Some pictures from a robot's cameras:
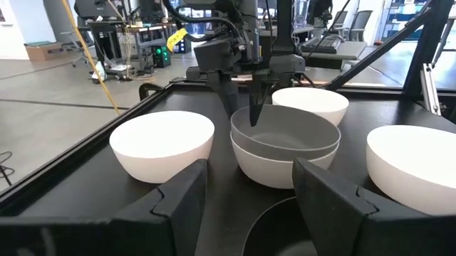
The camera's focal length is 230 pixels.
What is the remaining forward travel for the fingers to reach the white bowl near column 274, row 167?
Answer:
15.8 cm.
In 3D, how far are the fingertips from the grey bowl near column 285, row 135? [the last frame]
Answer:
30.3 cm.
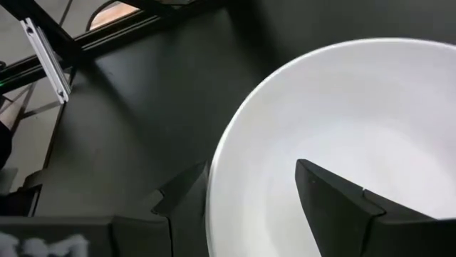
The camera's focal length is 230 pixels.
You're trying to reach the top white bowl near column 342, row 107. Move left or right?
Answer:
Right.
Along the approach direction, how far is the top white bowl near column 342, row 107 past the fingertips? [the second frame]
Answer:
3.4 cm.
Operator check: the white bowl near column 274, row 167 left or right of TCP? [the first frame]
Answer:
Right.
